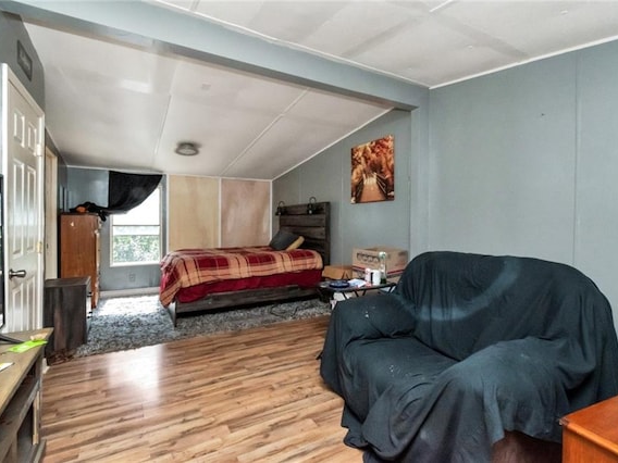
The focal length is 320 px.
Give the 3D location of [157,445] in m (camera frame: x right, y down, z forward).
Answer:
(-0.85, 1.20, 1.78)

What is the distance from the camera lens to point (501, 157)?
2.76 meters

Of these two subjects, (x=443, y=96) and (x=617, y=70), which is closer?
(x=617, y=70)

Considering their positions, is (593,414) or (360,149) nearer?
(593,414)

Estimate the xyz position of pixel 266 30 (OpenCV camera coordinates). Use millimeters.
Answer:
(-305, -1411, 2259)

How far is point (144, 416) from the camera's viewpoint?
2.02m

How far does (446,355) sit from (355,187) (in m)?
2.70

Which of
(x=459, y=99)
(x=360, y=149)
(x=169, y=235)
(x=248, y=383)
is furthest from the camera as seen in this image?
(x=169, y=235)

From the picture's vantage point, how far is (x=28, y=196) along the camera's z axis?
86.9 inches

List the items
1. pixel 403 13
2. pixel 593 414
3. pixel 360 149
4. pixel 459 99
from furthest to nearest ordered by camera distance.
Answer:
pixel 360 149, pixel 459 99, pixel 403 13, pixel 593 414

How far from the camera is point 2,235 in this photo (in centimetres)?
146

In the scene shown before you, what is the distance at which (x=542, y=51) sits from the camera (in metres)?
2.43

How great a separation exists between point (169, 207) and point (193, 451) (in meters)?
4.75

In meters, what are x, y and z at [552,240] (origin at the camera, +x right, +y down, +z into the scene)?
(1.81, 0.07, 2.47)

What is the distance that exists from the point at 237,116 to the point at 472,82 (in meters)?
2.48

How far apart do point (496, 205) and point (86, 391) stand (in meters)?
3.52

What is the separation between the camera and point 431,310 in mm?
2334

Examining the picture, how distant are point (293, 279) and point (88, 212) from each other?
3.09 meters

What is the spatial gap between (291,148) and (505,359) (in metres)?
4.14

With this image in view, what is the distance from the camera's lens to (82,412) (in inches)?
80.1

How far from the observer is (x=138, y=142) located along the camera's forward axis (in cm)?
437

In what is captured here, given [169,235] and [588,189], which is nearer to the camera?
[588,189]

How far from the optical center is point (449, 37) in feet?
7.59
